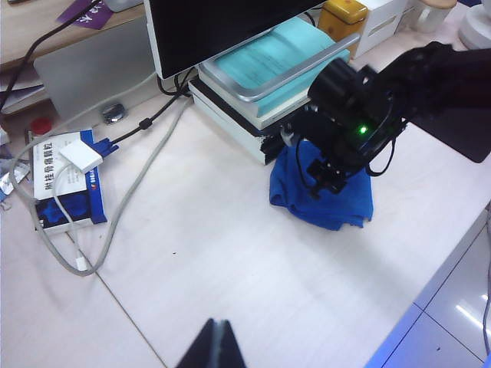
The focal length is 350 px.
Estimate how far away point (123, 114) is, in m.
0.681
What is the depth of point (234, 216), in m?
0.573
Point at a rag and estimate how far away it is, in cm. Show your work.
Position in the image: (330, 208)
Opposite edges: (274, 165), (372, 215)
Span in pixels = √((372 − 274)² + (215 − 165)²) = 110 px
Actual span ≈ 18.6 cm
Distance from the camera = focal length × actual span ÷ span in pixels = 350 × 18.6 ÷ 110 = 59.2 cm
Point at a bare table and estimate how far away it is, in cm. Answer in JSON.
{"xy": [231, 254], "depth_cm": 53.4}
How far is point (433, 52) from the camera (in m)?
0.354
